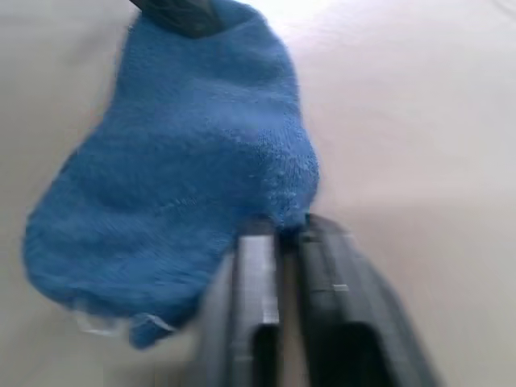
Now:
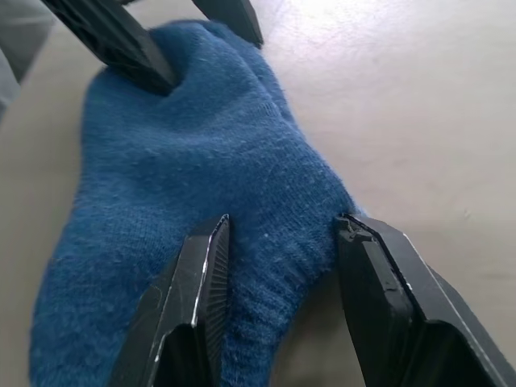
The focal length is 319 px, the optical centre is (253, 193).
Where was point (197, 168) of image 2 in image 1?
moved
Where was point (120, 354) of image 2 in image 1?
on the gripper
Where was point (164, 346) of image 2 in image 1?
on the gripper
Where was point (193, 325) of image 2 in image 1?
on the gripper
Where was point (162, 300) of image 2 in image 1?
on the gripper
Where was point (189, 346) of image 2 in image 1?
on the gripper
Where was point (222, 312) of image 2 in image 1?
on the gripper
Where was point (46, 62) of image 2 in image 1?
out of view
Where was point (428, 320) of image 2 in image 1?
on the gripper
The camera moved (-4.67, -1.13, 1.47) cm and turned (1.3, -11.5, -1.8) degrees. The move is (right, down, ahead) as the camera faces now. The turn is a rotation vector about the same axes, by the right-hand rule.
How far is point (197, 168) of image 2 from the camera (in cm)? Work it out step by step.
Same point in image 1: it moved, so can't triangulate
Depth by eye ≈ 11.2 cm
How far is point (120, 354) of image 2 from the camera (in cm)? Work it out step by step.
Same point in image 1: it moves with the camera, so can't triangulate
Depth by eye ≈ 5.5 cm
